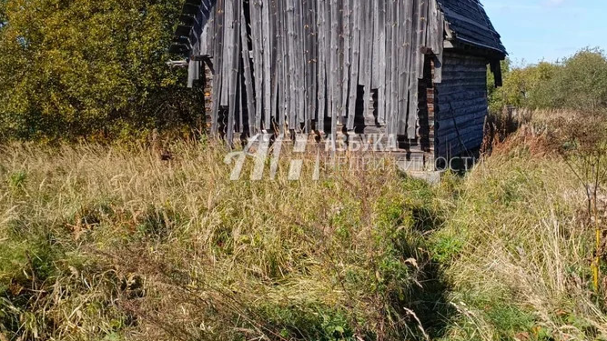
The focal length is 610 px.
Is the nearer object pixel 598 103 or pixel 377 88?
pixel 377 88

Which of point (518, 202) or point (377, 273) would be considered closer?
point (377, 273)

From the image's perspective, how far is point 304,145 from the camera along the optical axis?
11288 millimetres

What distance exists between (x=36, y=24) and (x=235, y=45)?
18.5ft

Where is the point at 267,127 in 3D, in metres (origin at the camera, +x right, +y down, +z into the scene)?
(-0.67, -0.81, 11.57)

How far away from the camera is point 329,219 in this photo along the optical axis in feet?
19.2

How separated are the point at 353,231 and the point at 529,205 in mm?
2163

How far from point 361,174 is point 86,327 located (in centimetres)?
295

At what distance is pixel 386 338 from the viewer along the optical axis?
4405 mm

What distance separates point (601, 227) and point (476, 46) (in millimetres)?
6812

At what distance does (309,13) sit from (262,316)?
24.3 ft

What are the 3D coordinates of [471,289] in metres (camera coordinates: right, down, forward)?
(1.52, 1.08, 5.42)

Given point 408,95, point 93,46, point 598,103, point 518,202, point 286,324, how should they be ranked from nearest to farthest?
point 286,324
point 518,202
point 408,95
point 93,46
point 598,103

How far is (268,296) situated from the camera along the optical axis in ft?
17.5

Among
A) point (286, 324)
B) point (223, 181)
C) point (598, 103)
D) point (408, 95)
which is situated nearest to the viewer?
point (286, 324)

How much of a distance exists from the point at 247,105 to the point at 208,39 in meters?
1.45

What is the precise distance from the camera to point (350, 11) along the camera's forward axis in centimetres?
1051

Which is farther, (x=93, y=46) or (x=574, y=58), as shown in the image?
(x=574, y=58)

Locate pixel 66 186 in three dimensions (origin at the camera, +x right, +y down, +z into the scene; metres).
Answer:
(-3.05, 0.21, 8.19)

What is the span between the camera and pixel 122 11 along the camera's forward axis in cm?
1382

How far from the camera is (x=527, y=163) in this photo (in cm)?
938

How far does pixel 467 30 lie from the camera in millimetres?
11069

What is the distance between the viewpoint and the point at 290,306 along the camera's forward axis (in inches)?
197
